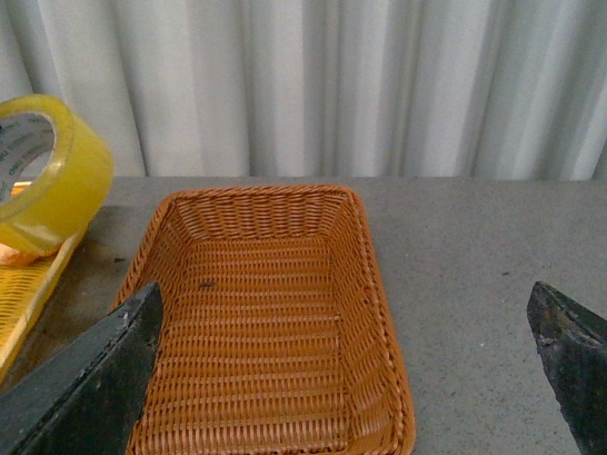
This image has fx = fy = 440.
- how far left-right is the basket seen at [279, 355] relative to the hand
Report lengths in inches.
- 1.1in to the left, more or less.
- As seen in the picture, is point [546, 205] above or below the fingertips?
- In the picture, point [546, 205] is above the fingertips.
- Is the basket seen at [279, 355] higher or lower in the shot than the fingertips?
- The basket seen at [279, 355] is lower in the shot.
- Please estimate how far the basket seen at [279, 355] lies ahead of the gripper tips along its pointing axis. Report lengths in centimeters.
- Close to 20.0cm.
